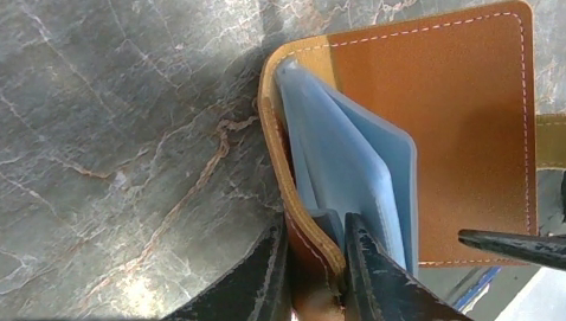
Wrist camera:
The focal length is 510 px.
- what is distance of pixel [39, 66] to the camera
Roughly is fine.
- Approx. 12 centimetres
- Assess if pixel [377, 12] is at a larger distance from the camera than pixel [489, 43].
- Yes
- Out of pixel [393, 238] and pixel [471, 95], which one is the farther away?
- Pixel [471, 95]
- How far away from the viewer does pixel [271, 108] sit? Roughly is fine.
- Approx. 15 centimetres
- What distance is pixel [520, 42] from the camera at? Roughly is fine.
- Approx. 14 centimetres
